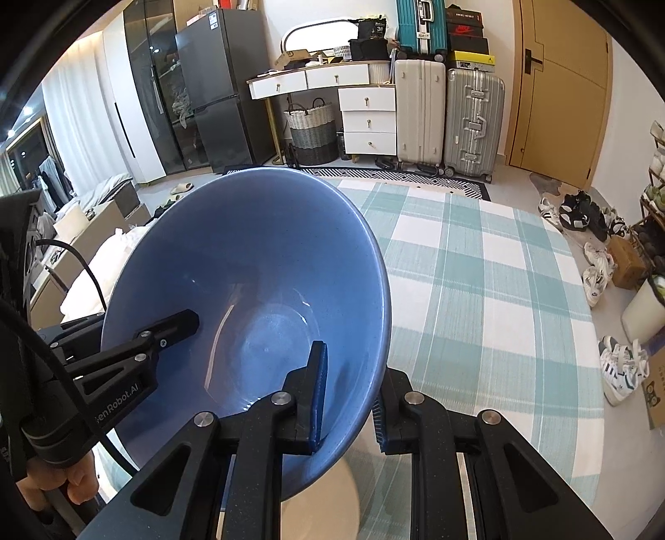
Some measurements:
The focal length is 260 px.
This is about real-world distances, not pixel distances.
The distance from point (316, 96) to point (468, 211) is 187.2 cm.
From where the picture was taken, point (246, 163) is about 191.8 cm away.
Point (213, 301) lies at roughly 19.6 cm from the camera.
